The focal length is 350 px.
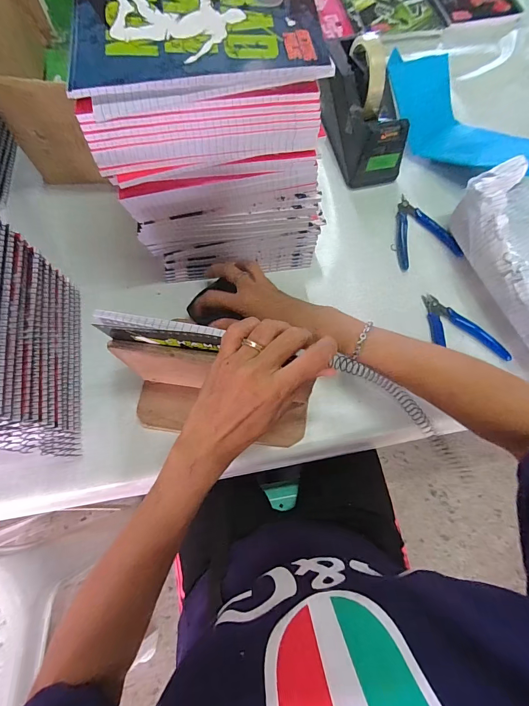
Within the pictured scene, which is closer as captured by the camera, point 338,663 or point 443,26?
point 338,663

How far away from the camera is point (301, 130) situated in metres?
0.304

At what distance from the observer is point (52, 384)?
1.212ft

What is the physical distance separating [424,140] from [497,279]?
0.869 ft

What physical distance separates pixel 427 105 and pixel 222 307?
459 millimetres

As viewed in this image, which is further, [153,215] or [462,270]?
[462,270]

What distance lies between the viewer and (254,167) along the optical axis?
33.6cm

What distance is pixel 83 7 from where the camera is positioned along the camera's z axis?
0.931 ft

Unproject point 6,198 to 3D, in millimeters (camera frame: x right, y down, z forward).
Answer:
(-377, -226, 509)

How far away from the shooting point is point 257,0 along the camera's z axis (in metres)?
0.291

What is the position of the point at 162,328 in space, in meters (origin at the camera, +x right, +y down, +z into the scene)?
(-0.085, -0.021, 0.288)

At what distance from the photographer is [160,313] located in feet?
1.515

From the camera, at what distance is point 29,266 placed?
371 millimetres

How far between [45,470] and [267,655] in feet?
0.972

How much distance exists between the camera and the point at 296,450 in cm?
41.0

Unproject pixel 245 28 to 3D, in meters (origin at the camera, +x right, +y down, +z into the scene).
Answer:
(-0.016, -0.264, 0.283)

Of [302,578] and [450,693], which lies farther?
[302,578]

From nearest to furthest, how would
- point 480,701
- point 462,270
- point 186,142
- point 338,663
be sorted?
point 480,701, point 338,663, point 186,142, point 462,270

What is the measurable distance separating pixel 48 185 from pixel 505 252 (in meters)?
0.621

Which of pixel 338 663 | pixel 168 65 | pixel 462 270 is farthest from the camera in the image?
pixel 462 270

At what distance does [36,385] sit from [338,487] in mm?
447

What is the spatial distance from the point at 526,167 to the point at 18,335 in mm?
628

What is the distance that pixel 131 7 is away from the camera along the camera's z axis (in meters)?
0.287
